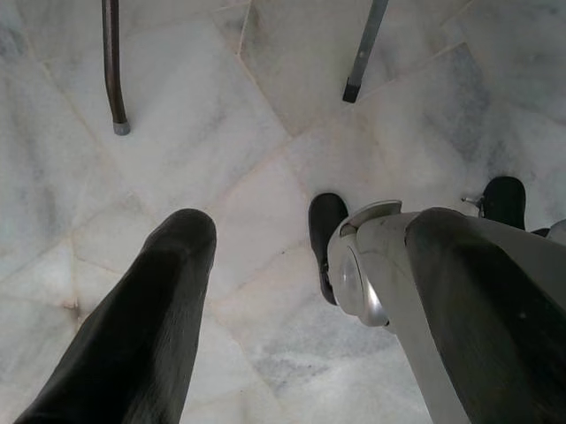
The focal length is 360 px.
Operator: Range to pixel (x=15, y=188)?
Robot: 623 mm
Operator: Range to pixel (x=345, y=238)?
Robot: 300 mm
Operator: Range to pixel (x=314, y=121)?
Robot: 598 mm
